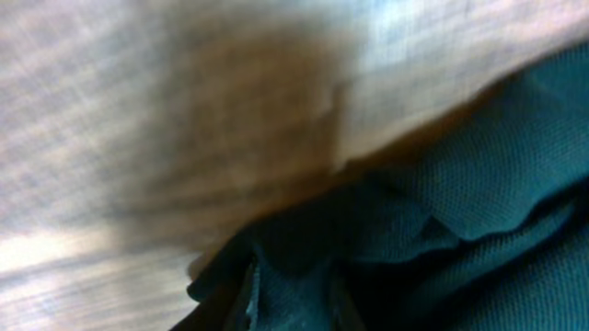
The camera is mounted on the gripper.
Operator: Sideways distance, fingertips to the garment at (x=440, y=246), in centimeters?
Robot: Just about 4.4 cm to the right.
